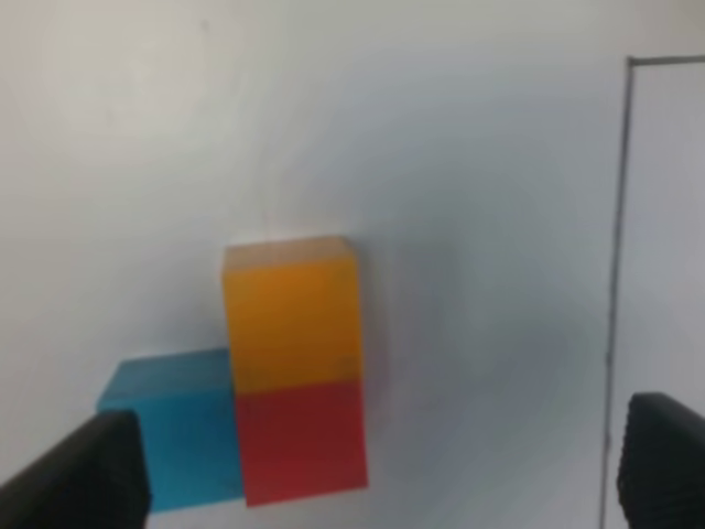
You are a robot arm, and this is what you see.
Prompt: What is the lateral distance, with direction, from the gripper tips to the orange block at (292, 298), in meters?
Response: 0.02 meters left.

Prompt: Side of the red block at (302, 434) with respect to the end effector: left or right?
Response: Left.

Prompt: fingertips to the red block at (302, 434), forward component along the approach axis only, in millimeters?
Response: Approx. 71 millimeters.

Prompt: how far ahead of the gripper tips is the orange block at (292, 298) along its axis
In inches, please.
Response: Approx. 3 inches.

